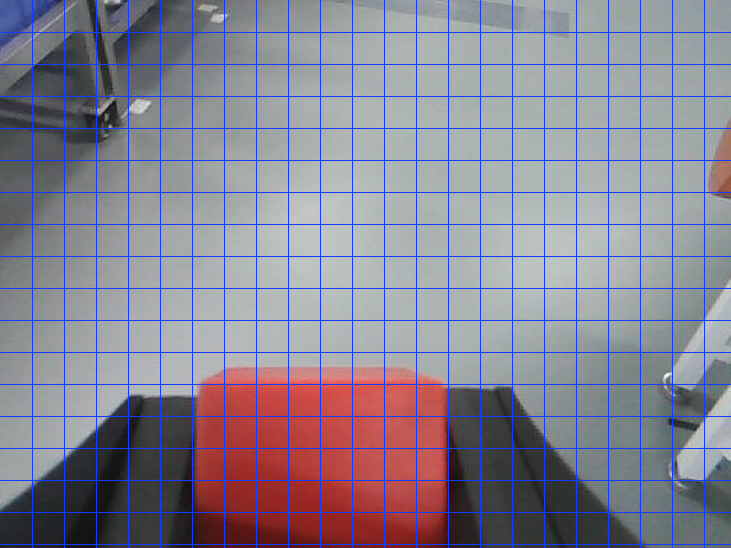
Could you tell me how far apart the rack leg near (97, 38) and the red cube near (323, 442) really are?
approximately 5.9 feet
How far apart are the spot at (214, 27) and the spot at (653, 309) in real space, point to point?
approximately 5.3 feet
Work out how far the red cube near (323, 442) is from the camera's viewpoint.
approximately 0.3 feet
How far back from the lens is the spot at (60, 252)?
approximately 5.0 feet
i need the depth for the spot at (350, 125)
approximately 6.5 feet
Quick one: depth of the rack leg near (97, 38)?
approximately 5.5 feet
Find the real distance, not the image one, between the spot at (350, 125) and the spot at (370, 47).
approximately 1.5 feet
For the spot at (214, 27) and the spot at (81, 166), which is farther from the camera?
the spot at (214, 27)
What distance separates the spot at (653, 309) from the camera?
approximately 5.1 feet
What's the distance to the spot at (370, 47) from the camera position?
approximately 7.5 feet
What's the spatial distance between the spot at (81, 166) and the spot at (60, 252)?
approximately 1.1 feet
